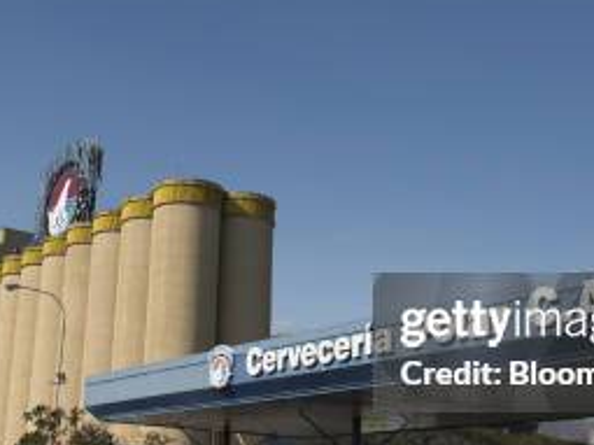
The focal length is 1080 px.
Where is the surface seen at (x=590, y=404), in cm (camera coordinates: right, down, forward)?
(937, 581, 3533)

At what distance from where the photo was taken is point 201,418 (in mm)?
44590

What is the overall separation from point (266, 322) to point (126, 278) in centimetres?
1024

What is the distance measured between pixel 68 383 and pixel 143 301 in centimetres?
956

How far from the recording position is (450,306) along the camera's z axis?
2875 centimetres

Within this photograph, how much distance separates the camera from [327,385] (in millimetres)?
32689

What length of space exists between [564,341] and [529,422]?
17.7 metres

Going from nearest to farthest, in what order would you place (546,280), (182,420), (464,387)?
(546,280) → (464,387) → (182,420)

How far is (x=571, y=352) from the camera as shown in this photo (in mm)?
27314

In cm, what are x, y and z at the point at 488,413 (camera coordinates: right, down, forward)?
(678, 680, 3915)

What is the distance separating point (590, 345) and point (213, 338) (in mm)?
43237

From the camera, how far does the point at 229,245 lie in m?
70.5

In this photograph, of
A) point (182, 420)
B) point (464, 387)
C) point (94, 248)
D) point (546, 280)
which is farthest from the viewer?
point (94, 248)

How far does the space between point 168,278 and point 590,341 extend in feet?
146

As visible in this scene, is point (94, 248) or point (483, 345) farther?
point (94, 248)

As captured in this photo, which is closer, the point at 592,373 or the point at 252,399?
the point at 592,373

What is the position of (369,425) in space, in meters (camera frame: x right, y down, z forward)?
(3.32, 9.41, 50.79)

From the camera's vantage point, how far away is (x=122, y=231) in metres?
75.4

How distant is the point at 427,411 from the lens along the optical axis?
37681 mm

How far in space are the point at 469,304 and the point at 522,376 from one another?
2.83m

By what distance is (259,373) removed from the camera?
34.5 meters

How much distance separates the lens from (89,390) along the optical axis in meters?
44.9

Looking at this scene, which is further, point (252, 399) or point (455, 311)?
point (252, 399)
